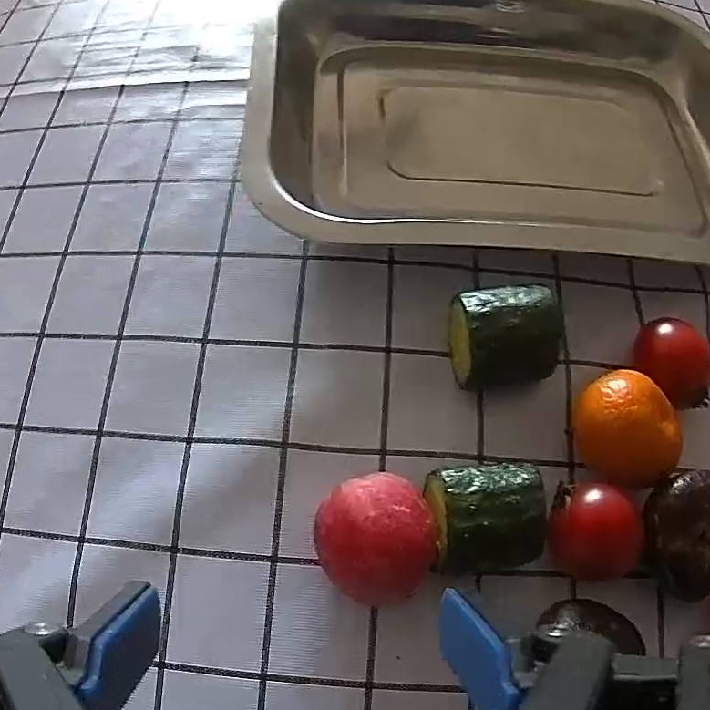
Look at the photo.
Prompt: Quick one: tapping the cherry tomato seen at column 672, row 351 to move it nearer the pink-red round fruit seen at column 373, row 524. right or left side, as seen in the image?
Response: Right.

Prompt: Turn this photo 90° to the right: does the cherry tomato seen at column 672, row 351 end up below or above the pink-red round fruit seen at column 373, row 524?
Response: Below.

